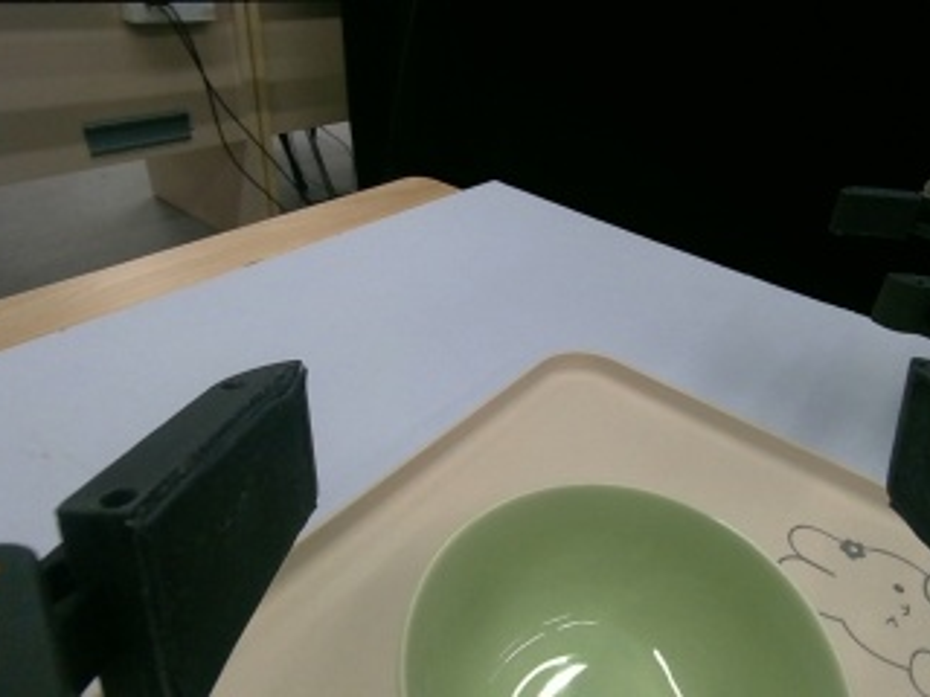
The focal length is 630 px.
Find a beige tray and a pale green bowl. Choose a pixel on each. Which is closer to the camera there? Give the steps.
Beige tray: pixel (585, 425), depth ≈ 34.1 cm
Pale green bowl: pixel (597, 593), depth ≈ 22.8 cm
Compare the depths: 22.8 < 34.1
Closer to the camera: pale green bowl
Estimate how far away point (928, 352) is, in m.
0.45
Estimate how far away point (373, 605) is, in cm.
23.9
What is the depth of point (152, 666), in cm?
5.9
